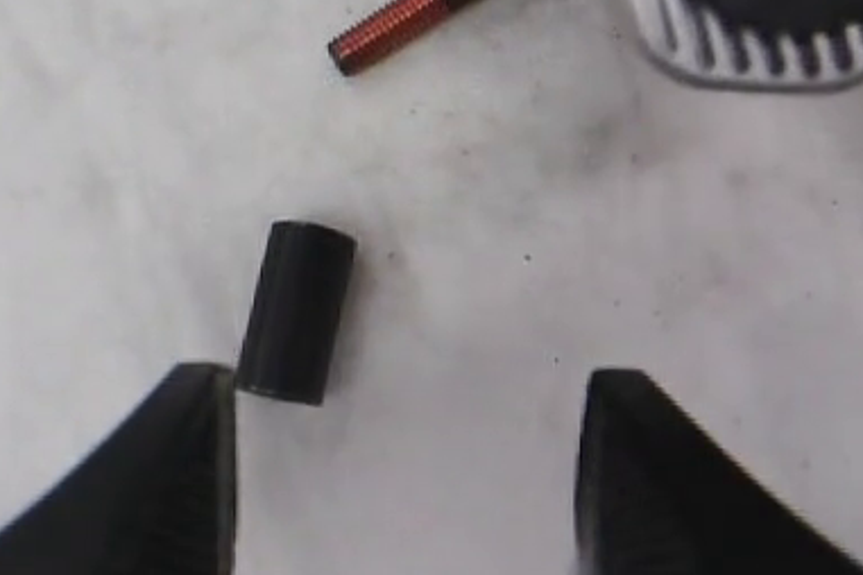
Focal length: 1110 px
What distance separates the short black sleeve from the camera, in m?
around 0.213 metres
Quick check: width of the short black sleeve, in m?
around 0.017 metres
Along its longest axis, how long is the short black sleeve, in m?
around 0.034 metres
